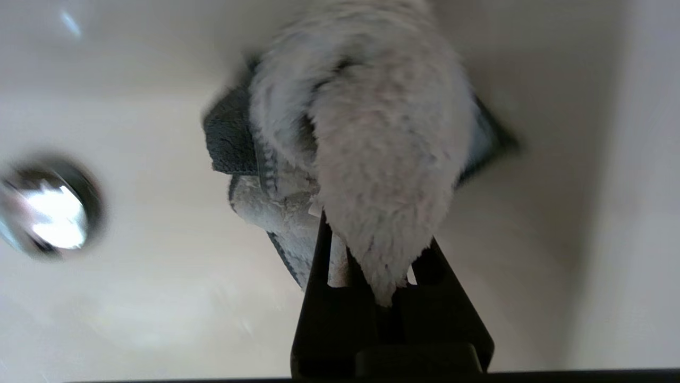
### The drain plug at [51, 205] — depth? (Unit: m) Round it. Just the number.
0.23

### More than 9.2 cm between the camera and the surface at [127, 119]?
Yes

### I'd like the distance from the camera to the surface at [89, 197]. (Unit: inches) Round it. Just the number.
9

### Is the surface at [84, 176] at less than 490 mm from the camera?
Yes

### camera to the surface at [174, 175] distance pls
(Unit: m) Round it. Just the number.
0.22

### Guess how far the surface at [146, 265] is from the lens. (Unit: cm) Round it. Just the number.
23

